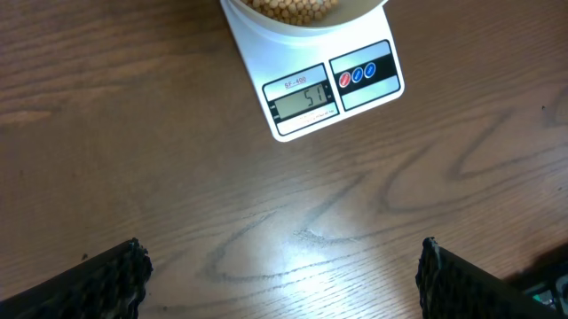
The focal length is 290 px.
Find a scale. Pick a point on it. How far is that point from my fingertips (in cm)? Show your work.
Where the fingertips would meet: pixel (284, 261), depth ≈ 9.5 cm
Scale: pixel (326, 75), depth ≈ 29.1 cm
Ahead = object depth - fingertip depth = 29.1 - 9.5 = 19.6 cm
Right of the fingertips ≈ 4.0 cm
Down from the fingertips ≈ -11.8 cm
Total distance = √(ahead² + right² + down²) = √(19.6² + 4.0² + (-11.8)²) = 23.2 cm
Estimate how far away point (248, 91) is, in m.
0.302
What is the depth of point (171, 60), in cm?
29.1
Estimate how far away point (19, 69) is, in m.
0.275
